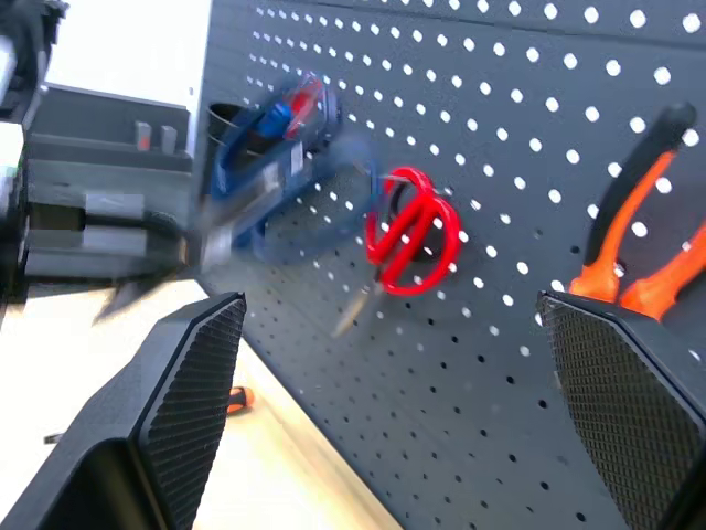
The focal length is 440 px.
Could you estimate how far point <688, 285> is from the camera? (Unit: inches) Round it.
around 7 in
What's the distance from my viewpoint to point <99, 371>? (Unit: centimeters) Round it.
around 45 cm
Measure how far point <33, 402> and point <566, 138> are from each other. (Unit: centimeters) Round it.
around 47 cm
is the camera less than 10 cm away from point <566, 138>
no
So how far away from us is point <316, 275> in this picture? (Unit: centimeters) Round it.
around 40 cm
